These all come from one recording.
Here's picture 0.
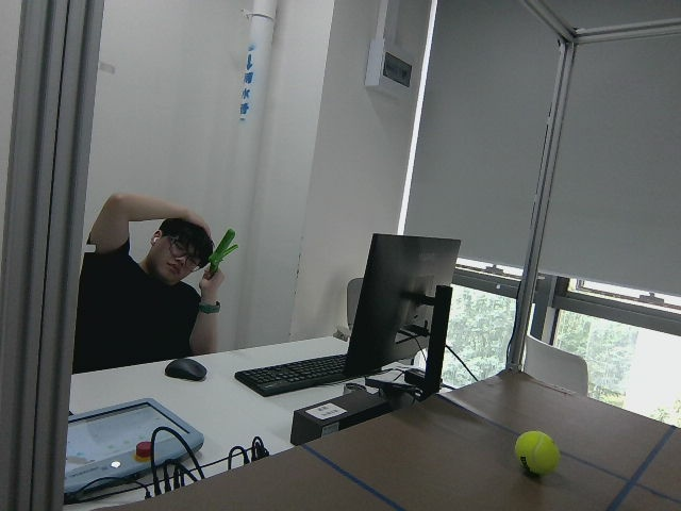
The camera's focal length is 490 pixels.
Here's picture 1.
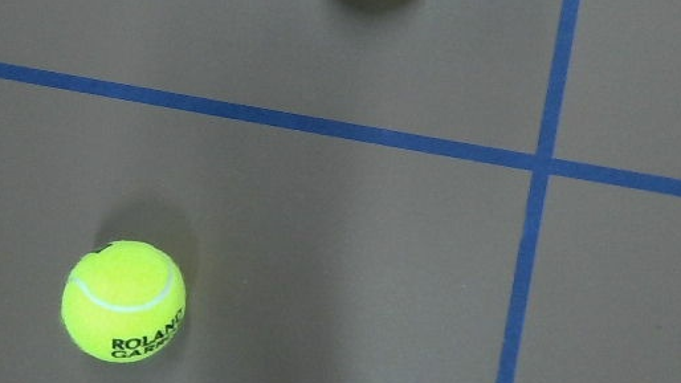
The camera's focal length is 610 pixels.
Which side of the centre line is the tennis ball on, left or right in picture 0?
right

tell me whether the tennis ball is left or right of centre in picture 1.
left

